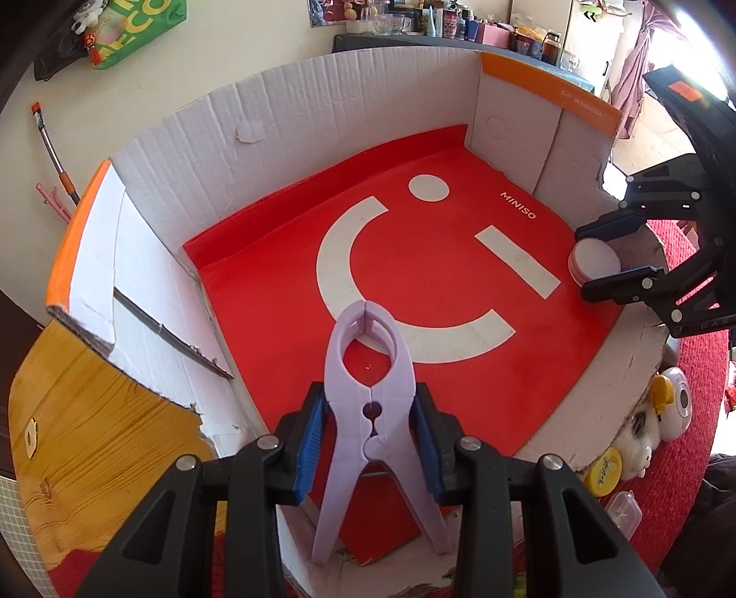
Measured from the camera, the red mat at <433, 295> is 6.2 inches away.
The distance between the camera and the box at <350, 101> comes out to 5.8 inches.
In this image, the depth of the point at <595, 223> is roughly 5.7 inches.
